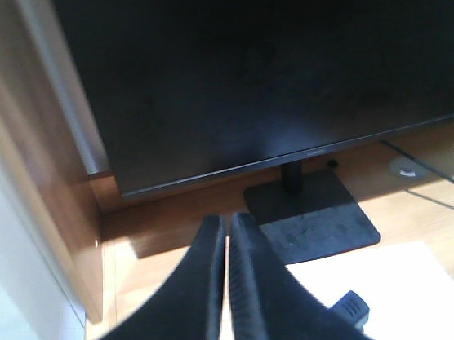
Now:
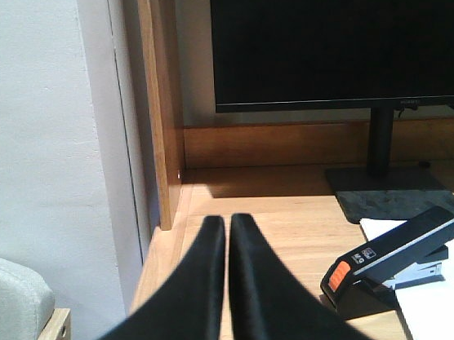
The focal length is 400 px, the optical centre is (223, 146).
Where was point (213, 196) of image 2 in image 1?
[138, 257]
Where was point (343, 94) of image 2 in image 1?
[251, 158]
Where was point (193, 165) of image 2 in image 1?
[110, 208]
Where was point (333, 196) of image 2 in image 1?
hidden
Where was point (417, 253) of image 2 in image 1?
hidden
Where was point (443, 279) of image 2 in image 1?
hidden
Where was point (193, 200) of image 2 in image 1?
[118, 268]
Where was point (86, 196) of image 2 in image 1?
[1, 323]
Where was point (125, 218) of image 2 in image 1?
[49, 309]
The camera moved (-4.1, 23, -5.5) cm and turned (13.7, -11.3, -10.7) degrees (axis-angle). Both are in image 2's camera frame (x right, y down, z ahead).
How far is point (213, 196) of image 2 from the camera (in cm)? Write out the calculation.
Match in image 1: (138, 257)
Lens distortion: small
Corrected for the turn = (138, 257) rotated by (-13.7, 11.3, 10.7) degrees = (184, 352)
Parallax in y = 352 - 196 = 156 px
Pixels from centre = 352 - 146 = 206 px
Depth = (focal length * move down - pixels from centre * move ahead) / parallax = (400 * 23 - 206 * (-5.5)) / 156 = (9200 - (-1133)) / 156 = 10333 / 156 = 66.2 cm
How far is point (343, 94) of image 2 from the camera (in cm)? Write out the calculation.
Match in image 1: (251, 158)
Lens distortion: small
Corrected for the turn = (251, 158) rotated by (-13.7, 11.3, 10.7) degrees = (323, 271)
Parallax in y = 271 - 94 = 177 px
Pixels from centre = 271 - 146 = 125 px
Depth = (focal length * move down - pixels from centre * move ahead) / parallax = (400 * 23 - 125 * (-5.5)) / 177 = (9200 - (-687.5)) / 177 = 9887.5 / 177 = 55.9 cm
